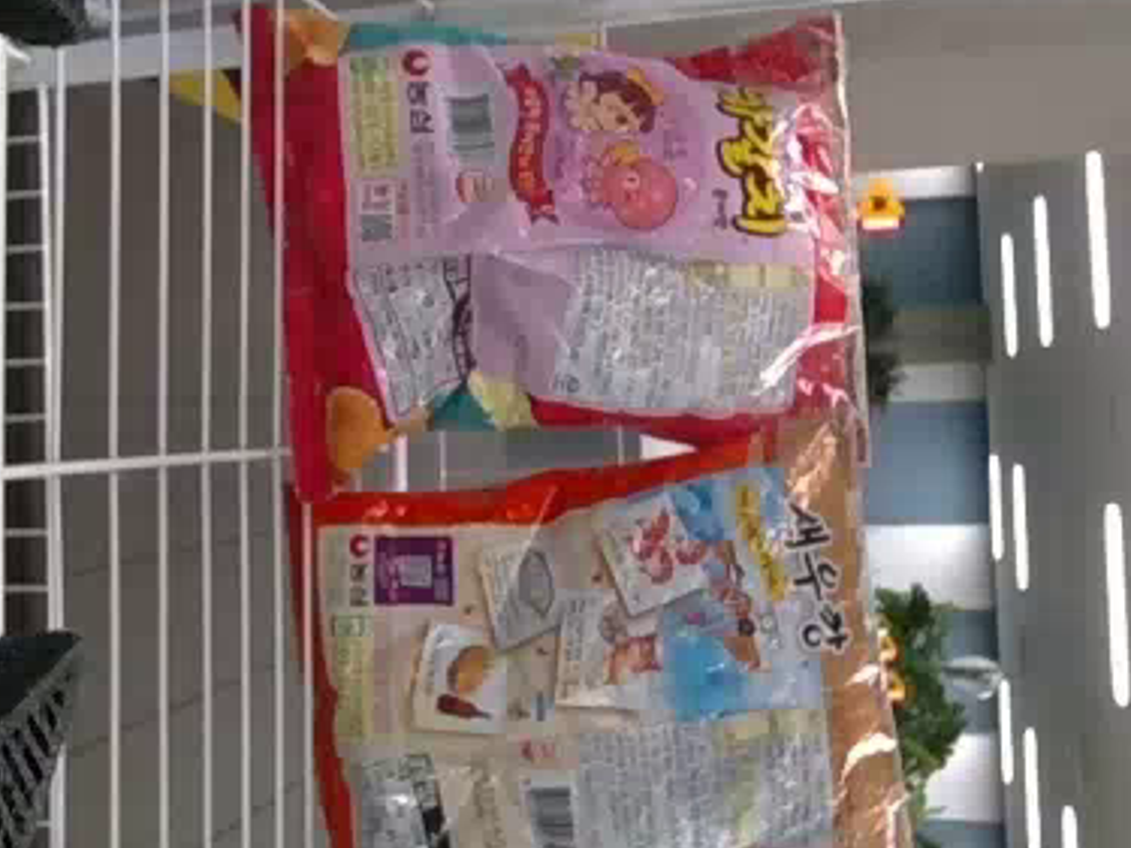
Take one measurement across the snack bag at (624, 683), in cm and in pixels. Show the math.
Physical size ≈ 19.8 cm
Opposite edges: (319, 730), (876, 646)
Apparent size = sqrt((876 - 319)^2 + (730 - 646)^2) = 563 px
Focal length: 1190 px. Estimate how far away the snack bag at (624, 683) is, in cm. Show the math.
Distance from the camera = focal length * physical size / apparent size = 1190 * 19.8 / 563 = 41.9 cm
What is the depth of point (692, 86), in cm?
43.5
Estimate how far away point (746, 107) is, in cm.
44.1
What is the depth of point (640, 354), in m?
0.42
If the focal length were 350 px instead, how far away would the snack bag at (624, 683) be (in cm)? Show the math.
Distance from the camera = focal length * physical size / apparent size = 350 * 19.8 / 563 = 12.3 cm
